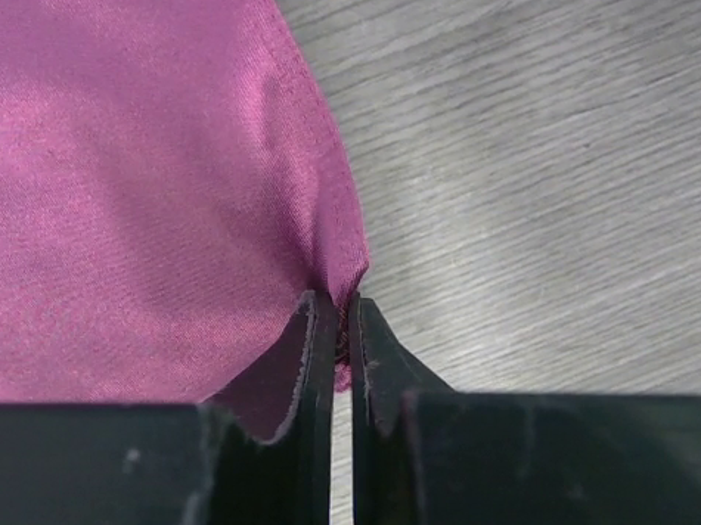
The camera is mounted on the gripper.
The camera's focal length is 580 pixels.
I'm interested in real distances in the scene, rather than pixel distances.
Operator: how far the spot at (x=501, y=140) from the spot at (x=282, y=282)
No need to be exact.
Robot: 3 inches
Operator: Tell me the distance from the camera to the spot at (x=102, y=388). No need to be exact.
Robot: 6 inches
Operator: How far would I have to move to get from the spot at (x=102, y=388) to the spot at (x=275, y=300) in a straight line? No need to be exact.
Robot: 2 inches
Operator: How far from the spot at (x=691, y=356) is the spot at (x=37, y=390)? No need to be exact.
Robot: 7 inches
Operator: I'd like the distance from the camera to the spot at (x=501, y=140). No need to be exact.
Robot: 6 inches
